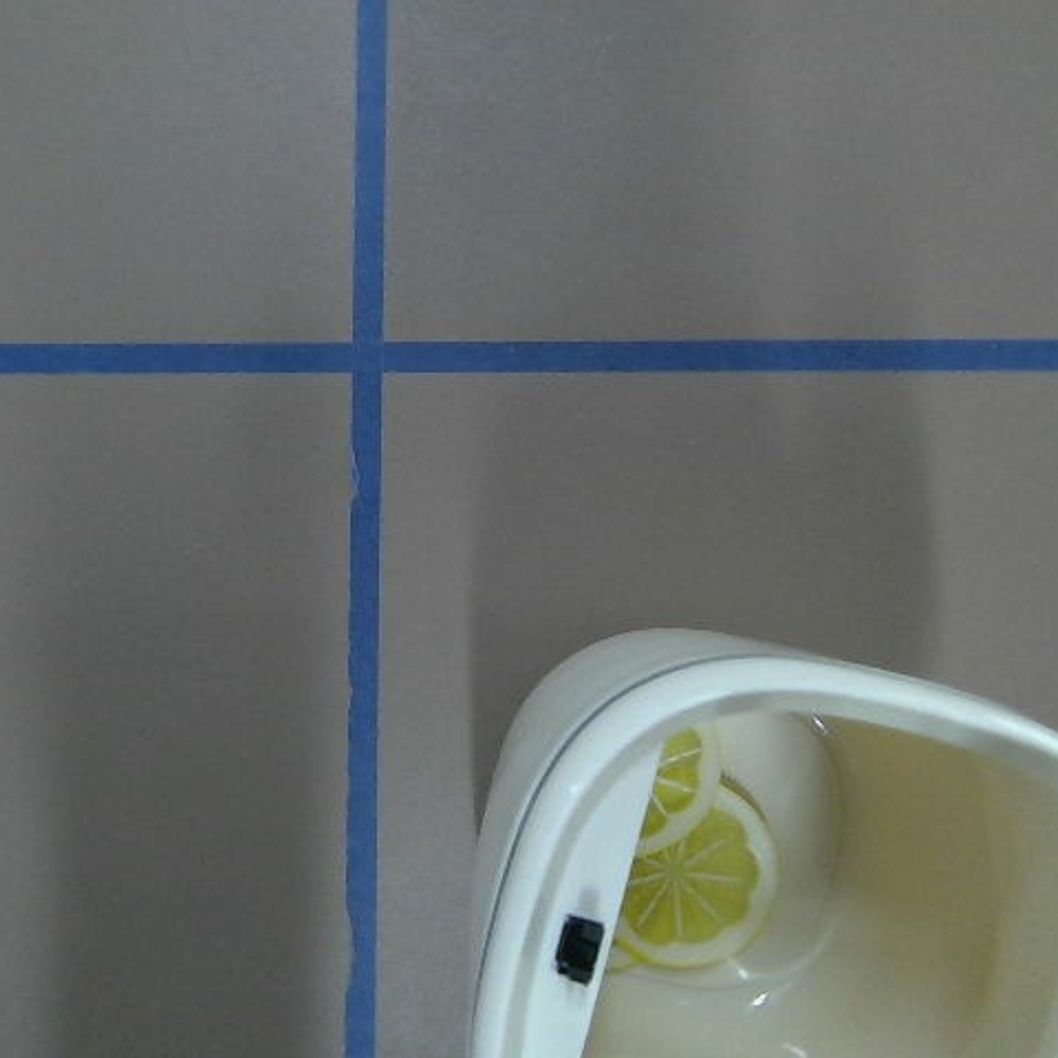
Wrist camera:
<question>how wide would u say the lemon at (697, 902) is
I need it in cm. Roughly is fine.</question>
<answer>around 4 cm</answer>
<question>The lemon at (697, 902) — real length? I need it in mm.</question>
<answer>around 63 mm</answer>
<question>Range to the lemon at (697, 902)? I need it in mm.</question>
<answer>around 316 mm</answer>
